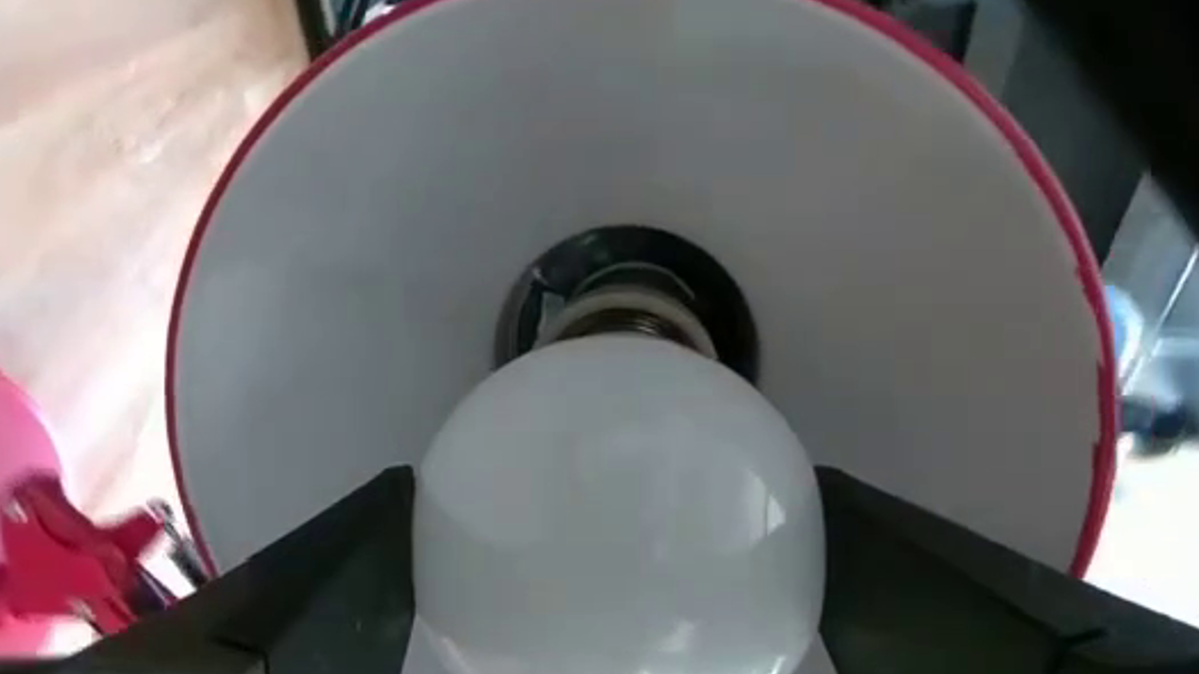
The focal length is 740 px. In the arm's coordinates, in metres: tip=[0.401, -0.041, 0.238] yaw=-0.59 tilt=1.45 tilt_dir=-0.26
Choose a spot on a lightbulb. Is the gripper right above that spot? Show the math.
Lightbulb: at (615, 544)
Where the gripper would land: (611, 495)
Gap right in the image ≈ -0.024 m
Gap up in the image ≈ -0.002 m
Image right, in the arm's axes = (cos(yaw), sin(yaw)) = (cos(-0.59), sin(-0.59)) = (0.831, -0.556)
Image up, in the arm's axes = (-sin(yaw), cos(yaw)) = (0.556, 0.831)
Move = gap right × image right + gap up × image up = -0.024 × (0.831, -0.556) + (-0.002) × (0.556, 0.831) = (-0.021, 0.012) m
Target = tip + move = (0.401, -0.041) + (-0.021, 0.012) = (0.380, -0.029) m
Distance to move = √((-0.021)² + 0.012²) = 0.024 m
Lined up (within 0.02 m)? 0.024 ≥ 0.02, so no
